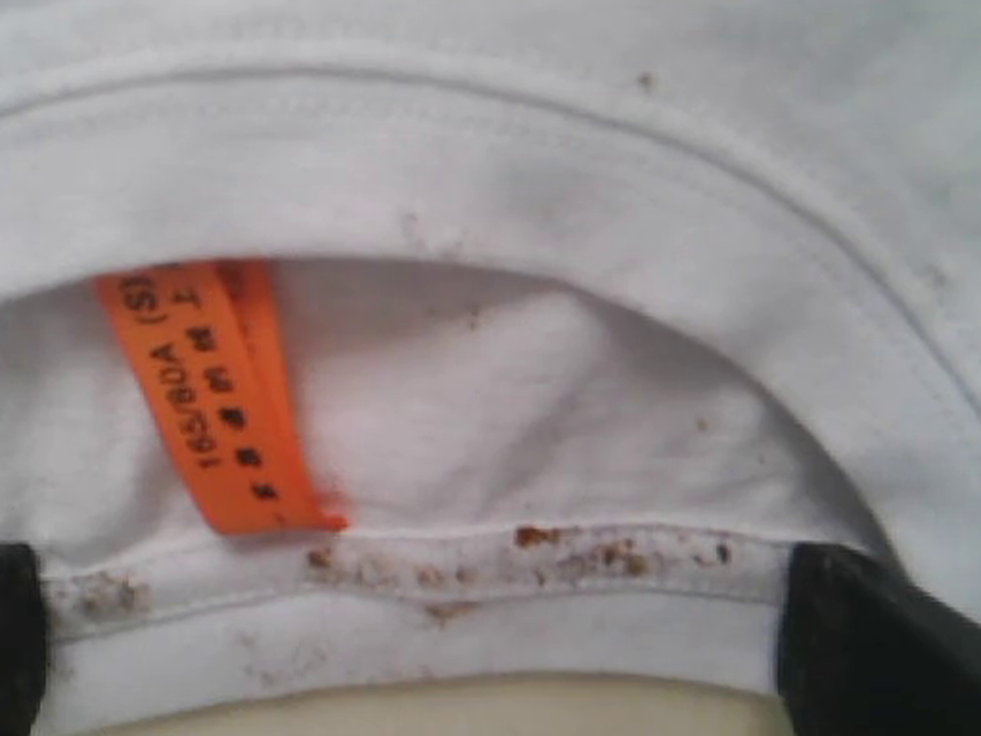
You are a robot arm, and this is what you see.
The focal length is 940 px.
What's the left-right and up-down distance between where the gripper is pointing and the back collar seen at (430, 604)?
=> Move 0.001 m to the right and 0.003 m up to align with the back collar seen at (430, 604).
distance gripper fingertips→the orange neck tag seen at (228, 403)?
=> It's 0.038 m.
